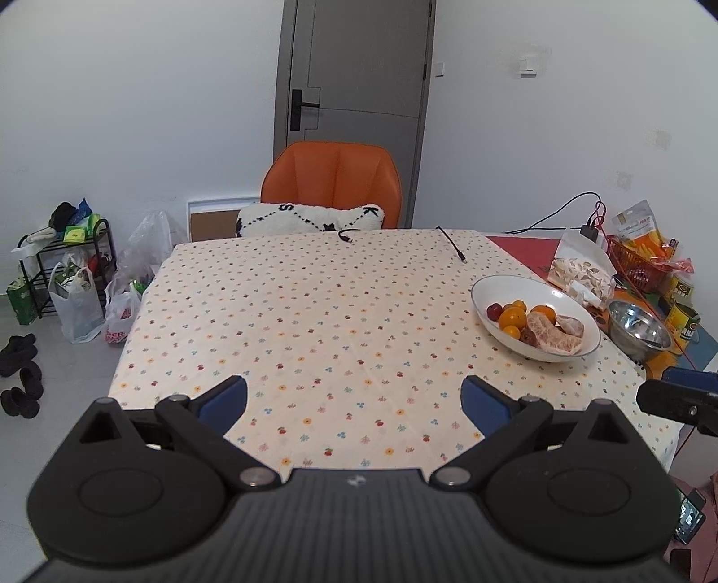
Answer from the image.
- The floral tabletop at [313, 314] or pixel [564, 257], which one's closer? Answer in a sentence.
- Of the floral tabletop at [313, 314] and pixel [564, 257], the one nearer the lens is the floral tabletop at [313, 314].
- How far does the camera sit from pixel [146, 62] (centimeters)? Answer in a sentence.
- Pixel [146, 62] lies at roughly 113.8 centimeters from the camera.
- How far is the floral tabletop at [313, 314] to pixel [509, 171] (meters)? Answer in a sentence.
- Taking depth into account, the floral tabletop at [313, 314] and pixel [509, 171] are 1.201 meters apart.
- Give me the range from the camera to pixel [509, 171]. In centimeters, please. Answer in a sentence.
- The estimated depth of pixel [509, 171] from the camera is 123.5 centimeters.
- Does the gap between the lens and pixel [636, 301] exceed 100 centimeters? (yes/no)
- No.
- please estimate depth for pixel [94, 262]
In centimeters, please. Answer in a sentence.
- From where the picture was taken, pixel [94, 262] is about 138.5 centimeters away.
